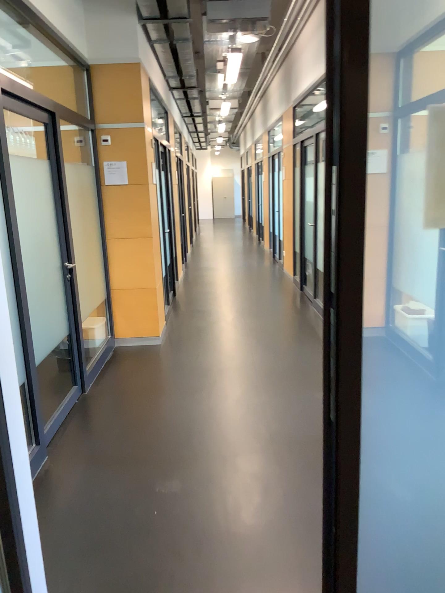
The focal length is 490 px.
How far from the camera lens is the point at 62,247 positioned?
354 centimetres

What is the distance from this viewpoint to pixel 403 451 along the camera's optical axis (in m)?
1.38

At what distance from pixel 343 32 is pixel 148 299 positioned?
12.9 ft

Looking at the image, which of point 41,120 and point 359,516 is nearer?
point 359,516

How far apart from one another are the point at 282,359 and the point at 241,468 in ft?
5.81

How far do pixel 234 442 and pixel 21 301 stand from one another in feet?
4.87

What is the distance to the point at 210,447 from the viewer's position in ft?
9.69

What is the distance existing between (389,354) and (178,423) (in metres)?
2.21

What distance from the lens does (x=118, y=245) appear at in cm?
473

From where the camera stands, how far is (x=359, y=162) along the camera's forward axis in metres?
1.18

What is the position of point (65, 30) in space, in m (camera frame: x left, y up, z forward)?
(1.24, 2.05, 3.89)

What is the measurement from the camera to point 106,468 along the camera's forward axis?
2770 mm

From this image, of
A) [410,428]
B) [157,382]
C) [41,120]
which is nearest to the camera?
[410,428]

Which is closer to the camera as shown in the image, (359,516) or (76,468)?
(359,516)

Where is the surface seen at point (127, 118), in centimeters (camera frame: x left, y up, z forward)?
(85, 156, 447)

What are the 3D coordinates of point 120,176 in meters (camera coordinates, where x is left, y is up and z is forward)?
(0.94, 1.06, 4.59)

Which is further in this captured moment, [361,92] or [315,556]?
[315,556]

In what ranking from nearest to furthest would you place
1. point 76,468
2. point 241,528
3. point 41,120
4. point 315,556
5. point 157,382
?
point 315,556 → point 241,528 → point 76,468 → point 41,120 → point 157,382

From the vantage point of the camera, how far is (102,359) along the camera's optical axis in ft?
15.0

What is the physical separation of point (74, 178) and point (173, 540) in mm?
3579

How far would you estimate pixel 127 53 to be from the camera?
4.42m

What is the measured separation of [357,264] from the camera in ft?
4.10

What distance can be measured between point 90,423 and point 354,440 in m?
2.38
